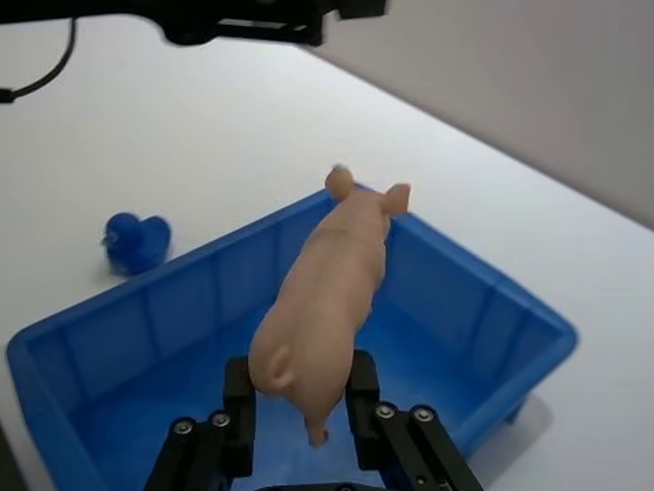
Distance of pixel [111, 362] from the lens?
Around 29.4 cm
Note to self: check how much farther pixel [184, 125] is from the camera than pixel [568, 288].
Around 12.6 cm
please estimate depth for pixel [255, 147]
Around 53.2 cm
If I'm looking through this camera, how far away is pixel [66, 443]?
Around 21.2 cm
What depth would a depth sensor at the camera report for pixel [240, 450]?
Around 14.3 cm
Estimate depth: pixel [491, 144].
Around 58.2 cm
